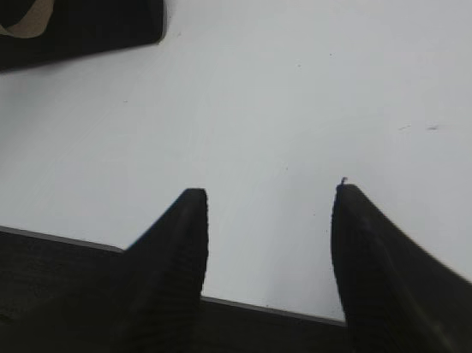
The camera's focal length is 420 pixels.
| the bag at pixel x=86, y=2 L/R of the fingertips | left |
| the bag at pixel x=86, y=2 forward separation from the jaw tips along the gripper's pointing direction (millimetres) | 314 |
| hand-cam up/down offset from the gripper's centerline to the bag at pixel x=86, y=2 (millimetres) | 20 up |
